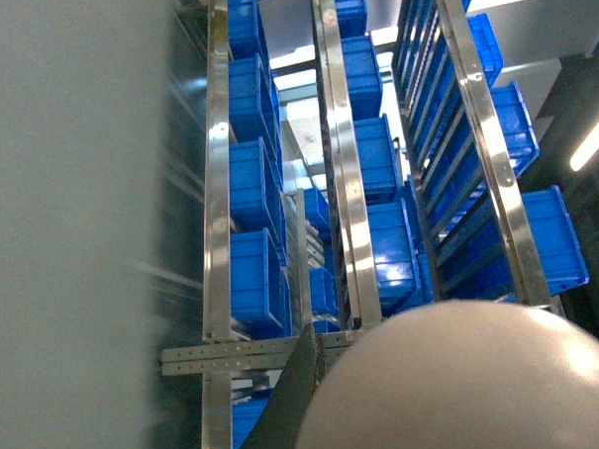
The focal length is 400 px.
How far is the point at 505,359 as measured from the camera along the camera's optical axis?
0.066 metres

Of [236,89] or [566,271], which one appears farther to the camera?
[236,89]

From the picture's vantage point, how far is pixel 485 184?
1.558 m

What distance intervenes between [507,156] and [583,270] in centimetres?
48.7

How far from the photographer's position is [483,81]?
64.25 inches

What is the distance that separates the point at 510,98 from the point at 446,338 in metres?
1.909

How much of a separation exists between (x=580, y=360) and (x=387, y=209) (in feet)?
5.139

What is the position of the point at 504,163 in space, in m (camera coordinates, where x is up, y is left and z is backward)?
(0.232, -0.779, -1.486)

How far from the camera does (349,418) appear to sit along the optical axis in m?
0.068

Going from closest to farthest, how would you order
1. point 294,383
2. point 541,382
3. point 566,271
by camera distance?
point 541,382 → point 294,383 → point 566,271

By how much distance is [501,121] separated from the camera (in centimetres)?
164.0

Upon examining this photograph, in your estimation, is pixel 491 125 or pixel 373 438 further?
pixel 491 125

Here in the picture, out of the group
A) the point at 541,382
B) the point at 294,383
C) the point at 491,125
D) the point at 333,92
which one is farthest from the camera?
the point at 333,92

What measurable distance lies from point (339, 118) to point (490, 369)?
1729 millimetres

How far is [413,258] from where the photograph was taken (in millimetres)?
1476

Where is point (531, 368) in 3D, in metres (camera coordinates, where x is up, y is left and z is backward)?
(-0.024, -0.039, -0.064)

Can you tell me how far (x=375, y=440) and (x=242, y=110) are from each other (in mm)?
1983

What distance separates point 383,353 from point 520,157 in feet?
5.794

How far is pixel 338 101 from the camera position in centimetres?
175.3

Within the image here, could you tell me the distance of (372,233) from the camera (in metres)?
1.568

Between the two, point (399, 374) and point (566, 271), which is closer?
point (399, 374)

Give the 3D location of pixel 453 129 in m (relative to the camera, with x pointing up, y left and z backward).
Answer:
(0.442, -0.713, -1.818)

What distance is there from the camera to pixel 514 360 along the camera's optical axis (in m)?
0.065
